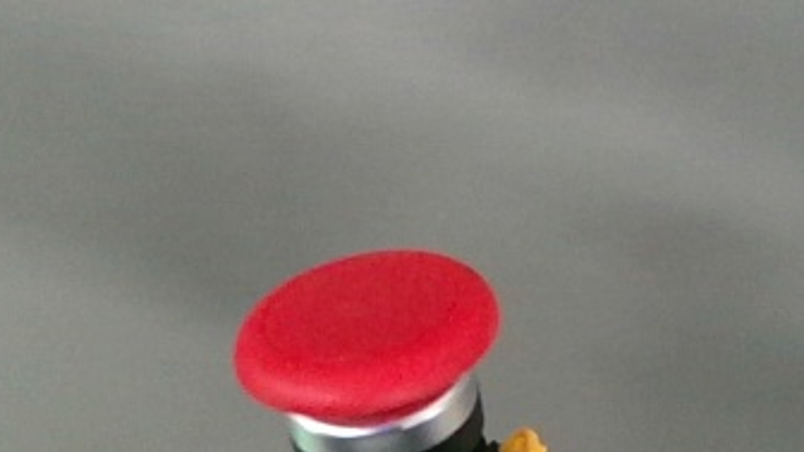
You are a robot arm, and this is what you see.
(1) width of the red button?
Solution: 1.5 in.
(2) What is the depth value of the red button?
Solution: 5.2 in.
